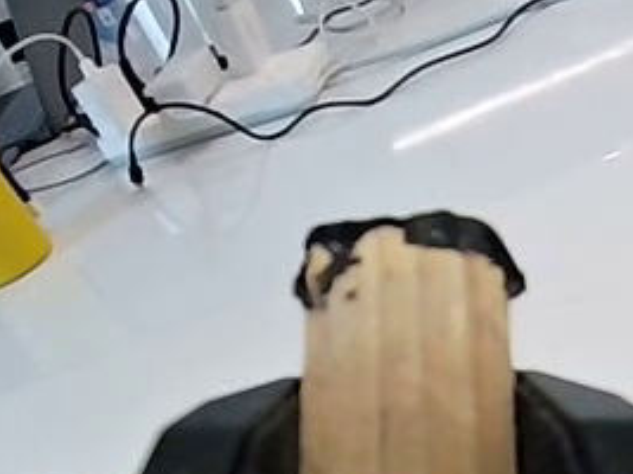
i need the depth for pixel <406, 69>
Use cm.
~62.6 cm
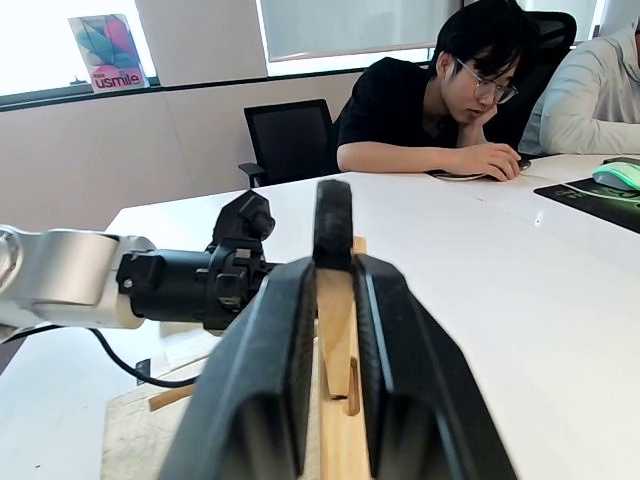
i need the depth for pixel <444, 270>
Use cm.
~39.6 cm
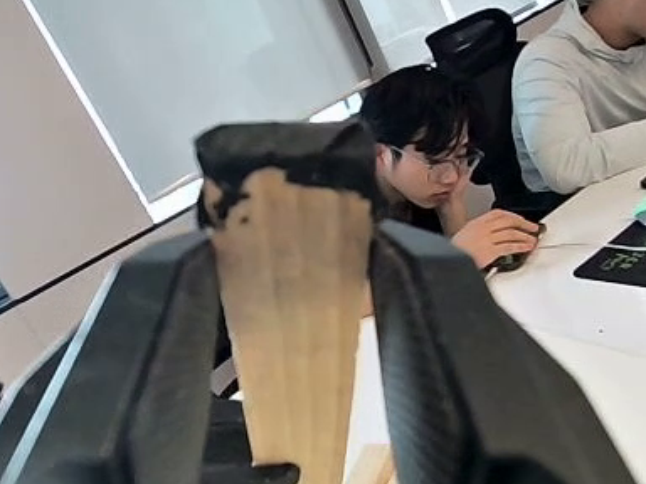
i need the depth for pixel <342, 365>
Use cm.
~11.7 cm
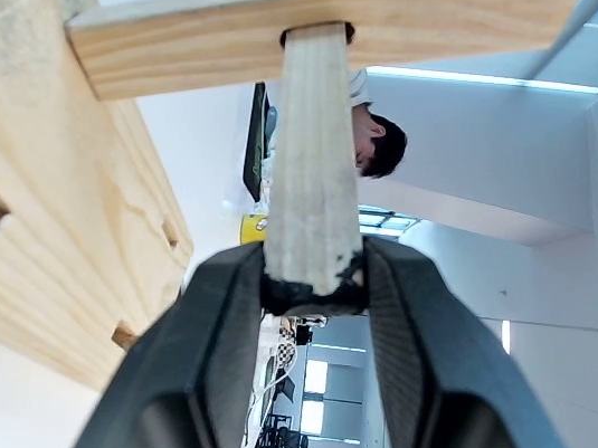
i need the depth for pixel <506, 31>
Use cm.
~12.4 cm
